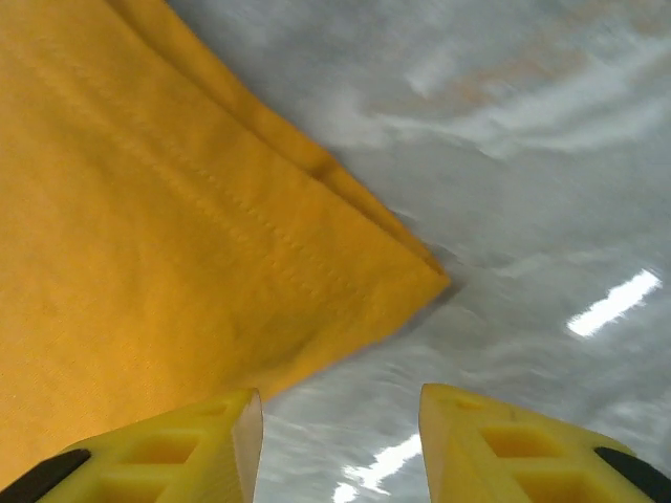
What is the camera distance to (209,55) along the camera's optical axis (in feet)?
0.347

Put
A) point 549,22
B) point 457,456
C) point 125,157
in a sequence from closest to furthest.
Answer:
point 457,456 → point 549,22 → point 125,157

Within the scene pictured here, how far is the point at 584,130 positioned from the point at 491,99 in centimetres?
2.1

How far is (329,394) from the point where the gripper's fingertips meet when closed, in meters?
0.025

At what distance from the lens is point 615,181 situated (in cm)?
9.1

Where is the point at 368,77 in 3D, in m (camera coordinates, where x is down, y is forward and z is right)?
(-0.042, 0.099, 0.008)

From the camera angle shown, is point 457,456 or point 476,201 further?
point 476,201

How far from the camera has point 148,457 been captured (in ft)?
0.233

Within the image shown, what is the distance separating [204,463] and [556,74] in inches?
4.03

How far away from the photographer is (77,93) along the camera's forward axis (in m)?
0.114

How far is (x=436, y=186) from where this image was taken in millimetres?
100

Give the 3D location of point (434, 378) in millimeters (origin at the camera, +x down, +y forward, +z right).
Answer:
(34, 109, 26)

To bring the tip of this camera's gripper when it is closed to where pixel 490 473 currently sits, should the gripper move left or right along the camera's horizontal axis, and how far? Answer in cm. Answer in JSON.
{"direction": "right", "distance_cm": 2.1}

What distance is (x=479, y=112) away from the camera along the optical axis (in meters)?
0.094

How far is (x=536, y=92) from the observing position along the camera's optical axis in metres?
0.091

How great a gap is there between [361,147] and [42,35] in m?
0.095

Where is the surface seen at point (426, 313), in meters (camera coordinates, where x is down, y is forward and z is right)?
(0.016, 0.107, 0.023)

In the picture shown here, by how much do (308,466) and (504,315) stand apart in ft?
0.244

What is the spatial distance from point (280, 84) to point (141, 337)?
87mm

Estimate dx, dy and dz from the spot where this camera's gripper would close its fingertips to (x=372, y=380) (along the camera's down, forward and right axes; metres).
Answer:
(0.000, 0.020, 0.009)

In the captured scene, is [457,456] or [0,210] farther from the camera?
[0,210]

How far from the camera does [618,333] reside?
0.317 feet

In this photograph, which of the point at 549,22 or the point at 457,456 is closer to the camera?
the point at 457,456

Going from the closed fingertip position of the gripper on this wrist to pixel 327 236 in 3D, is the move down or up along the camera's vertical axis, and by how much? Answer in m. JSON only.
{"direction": "up", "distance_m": 0.040}

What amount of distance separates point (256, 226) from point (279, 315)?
0.083 ft

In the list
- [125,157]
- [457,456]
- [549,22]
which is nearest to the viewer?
[457,456]

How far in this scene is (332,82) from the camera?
10.1cm
